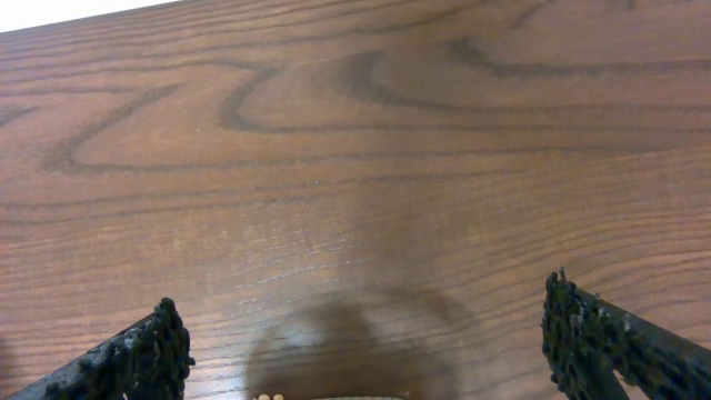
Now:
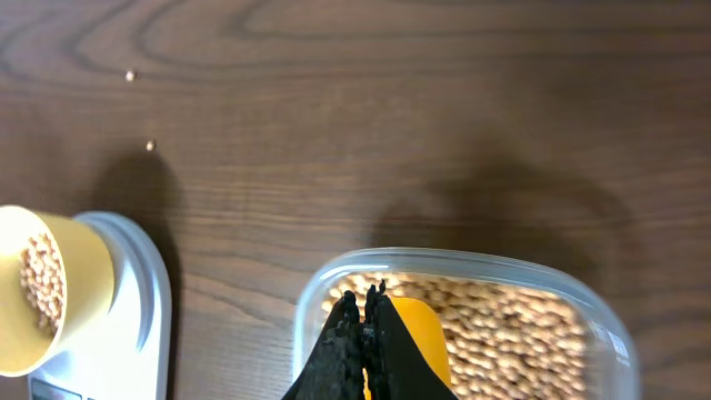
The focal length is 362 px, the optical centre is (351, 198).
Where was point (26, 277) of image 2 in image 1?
out of view
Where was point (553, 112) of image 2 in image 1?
[397, 231]
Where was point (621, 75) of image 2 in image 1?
[446, 193]
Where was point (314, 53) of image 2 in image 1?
[158, 186]
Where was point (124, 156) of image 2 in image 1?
out of view
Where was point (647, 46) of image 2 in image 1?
[460, 167]
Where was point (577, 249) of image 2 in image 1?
[436, 355]
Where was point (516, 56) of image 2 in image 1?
[356, 180]
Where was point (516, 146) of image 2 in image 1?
[369, 265]
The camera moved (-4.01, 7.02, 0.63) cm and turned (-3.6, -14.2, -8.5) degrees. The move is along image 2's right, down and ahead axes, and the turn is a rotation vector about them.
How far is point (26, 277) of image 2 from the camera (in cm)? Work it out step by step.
Match in image 1: out of view, so can't triangulate
Depth ≈ 29.8 cm
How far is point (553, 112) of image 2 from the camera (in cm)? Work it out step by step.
Match in image 1: (397, 231)
Lens distortion: small
Corrected for the turn = (397, 231) rotated by (3.6, 14.2, 8.5) degrees = (488, 223)
Shift in y = 223 − 112 = 111 px
Pixels from centre = 223 − 198 = 25 px
Depth = (focal length × move down − pixels from centre × move ahead) ÷ shift = (362 × 7.02 − 25 × 0.63) ÷ 111 = (2541.24 − 15.75) ÷ 111 = 2525.49 ÷ 111 = 22.8 cm
